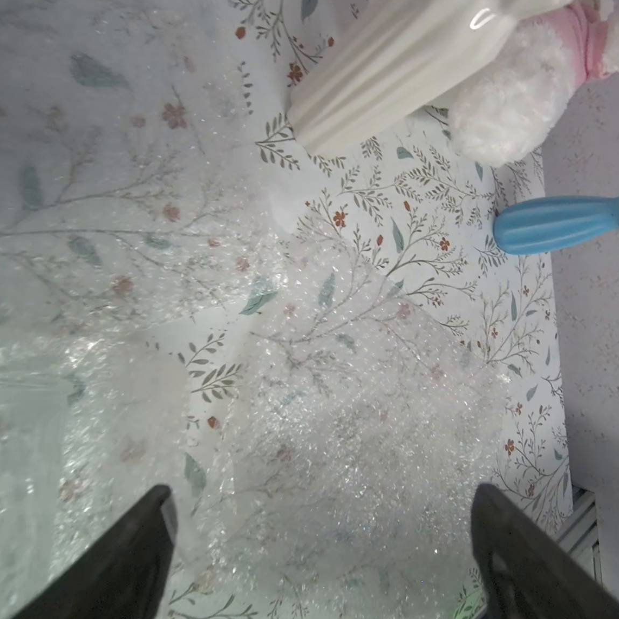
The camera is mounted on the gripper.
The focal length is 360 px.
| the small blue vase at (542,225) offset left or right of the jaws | 9.1 in right |
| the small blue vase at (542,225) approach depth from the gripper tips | 12.6 in |
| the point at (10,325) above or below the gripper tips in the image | above |
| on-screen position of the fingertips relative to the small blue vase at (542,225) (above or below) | below |
